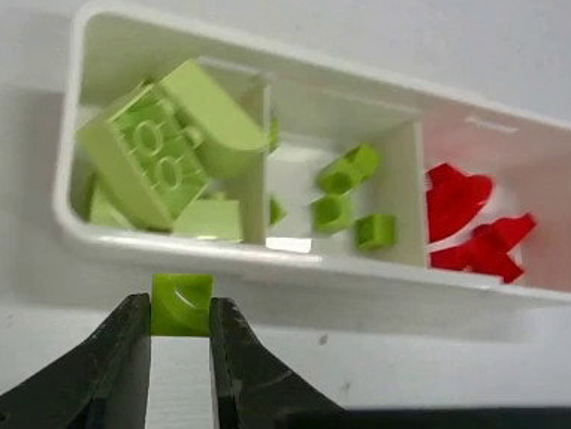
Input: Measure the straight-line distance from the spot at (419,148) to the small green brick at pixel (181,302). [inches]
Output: 7.7in
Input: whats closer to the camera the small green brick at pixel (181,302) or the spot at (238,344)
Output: the spot at (238,344)
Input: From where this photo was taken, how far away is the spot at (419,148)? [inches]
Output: 12.0in
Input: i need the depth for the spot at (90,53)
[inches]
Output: 9.1in
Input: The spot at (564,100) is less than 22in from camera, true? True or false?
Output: true
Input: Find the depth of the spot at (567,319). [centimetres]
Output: 38.4cm
